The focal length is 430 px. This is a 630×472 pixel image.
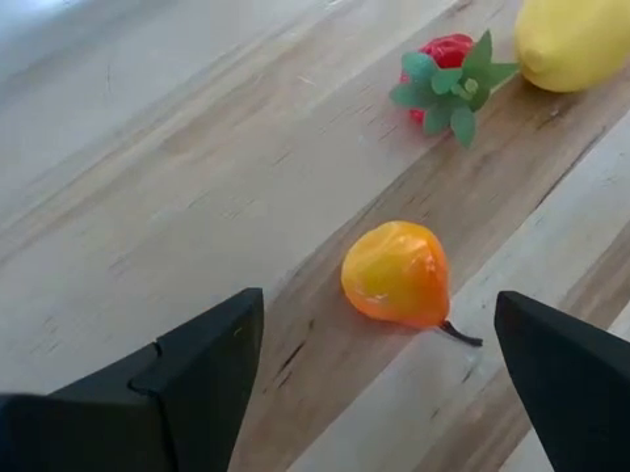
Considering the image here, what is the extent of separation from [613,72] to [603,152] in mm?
30

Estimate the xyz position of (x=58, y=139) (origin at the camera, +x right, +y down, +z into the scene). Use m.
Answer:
(-0.087, -0.033, 0.149)

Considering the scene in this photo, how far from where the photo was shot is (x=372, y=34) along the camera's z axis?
0.175 m

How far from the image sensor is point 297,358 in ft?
0.410

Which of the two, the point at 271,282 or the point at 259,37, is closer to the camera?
the point at 271,282

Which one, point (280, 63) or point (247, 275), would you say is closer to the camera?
point (247, 275)

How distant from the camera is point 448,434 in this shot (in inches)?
4.64

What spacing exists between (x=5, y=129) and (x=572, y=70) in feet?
0.654

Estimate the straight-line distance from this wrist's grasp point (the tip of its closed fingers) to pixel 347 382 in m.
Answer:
0.027

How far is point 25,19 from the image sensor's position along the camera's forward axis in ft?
0.559

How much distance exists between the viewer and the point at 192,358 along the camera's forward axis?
6.9 centimetres

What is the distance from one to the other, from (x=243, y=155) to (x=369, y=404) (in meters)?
0.091

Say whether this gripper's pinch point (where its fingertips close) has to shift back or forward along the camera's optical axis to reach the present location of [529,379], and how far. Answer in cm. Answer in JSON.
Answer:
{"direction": "back", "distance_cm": 2.3}

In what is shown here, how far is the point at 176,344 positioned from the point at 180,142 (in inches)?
3.72

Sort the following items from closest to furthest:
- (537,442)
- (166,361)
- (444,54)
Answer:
(166,361) < (537,442) < (444,54)

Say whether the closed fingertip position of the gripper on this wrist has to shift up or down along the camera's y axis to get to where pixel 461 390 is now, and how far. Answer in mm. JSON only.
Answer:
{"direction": "down", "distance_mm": 25}

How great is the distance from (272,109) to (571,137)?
0.113 m

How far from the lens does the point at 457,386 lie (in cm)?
12.3

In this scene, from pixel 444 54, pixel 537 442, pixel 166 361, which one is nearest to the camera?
pixel 166 361

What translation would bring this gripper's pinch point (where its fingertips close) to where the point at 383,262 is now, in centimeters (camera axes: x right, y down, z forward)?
(0.3, -1.3, 0.7)

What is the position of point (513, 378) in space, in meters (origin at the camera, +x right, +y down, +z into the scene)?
(0.045, 0.032, 0.092)

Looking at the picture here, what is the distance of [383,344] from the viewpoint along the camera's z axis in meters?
0.127

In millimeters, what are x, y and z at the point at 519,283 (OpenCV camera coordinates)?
(66, 16, 134)

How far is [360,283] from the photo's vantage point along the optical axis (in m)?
0.118

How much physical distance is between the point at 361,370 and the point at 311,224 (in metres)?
0.049

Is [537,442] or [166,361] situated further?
[537,442]

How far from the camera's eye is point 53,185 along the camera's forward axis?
0.468 feet
